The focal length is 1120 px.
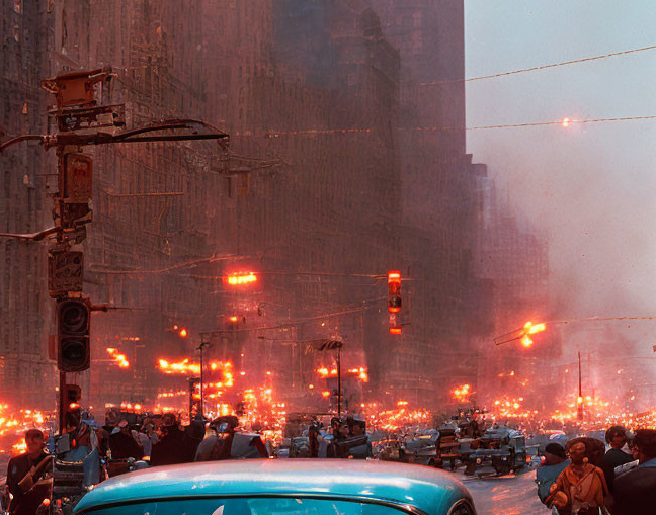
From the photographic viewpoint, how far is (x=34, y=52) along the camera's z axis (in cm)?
7631

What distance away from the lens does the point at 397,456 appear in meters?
42.4

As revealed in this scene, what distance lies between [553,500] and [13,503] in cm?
599

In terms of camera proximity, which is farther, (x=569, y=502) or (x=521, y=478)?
(x=521, y=478)

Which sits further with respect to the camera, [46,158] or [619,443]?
[46,158]

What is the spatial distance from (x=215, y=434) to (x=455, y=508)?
37.2 ft

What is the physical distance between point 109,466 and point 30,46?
59454mm

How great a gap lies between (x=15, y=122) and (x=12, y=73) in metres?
3.18

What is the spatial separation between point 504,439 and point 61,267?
81.8 ft

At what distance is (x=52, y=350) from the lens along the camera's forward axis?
1915cm

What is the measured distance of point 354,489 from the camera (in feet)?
18.4

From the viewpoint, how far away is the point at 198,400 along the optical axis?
214 ft

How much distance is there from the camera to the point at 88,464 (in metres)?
14.2

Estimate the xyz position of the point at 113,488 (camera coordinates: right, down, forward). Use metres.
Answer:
(-1.08, 1.17, 5.73)

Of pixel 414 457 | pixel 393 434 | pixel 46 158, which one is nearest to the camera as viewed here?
pixel 414 457

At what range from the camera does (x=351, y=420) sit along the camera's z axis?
3855 cm

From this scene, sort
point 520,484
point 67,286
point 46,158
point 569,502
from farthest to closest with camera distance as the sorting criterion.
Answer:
1. point 46,158
2. point 520,484
3. point 67,286
4. point 569,502

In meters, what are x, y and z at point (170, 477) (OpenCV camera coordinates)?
(-0.81, 1.13, 5.82)

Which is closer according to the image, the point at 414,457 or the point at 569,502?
the point at 569,502

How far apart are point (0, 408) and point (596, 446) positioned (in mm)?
60501

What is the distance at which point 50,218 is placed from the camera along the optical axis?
7682 centimetres

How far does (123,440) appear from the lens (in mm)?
24546

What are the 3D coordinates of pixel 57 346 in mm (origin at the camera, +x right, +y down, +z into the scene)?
(-4239, 1396, 17773)
